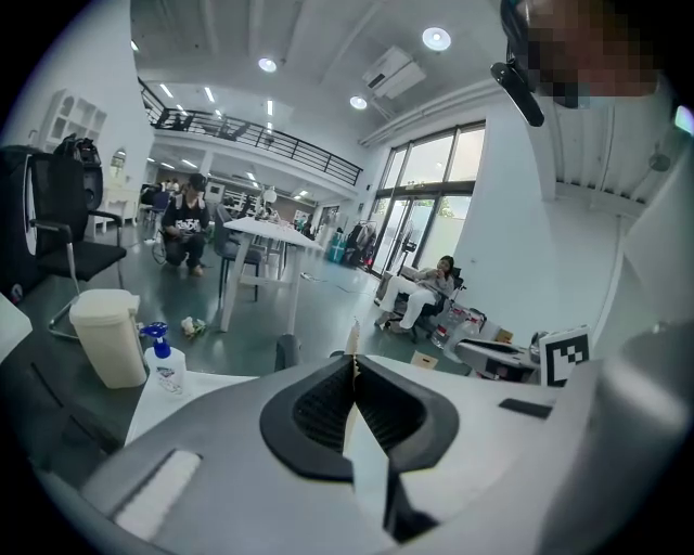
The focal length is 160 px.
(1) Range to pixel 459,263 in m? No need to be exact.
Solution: 2.3 metres
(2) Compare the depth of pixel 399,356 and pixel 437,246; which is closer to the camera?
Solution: pixel 399,356
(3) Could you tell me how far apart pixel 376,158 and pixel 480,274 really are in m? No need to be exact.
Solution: 4.9 metres
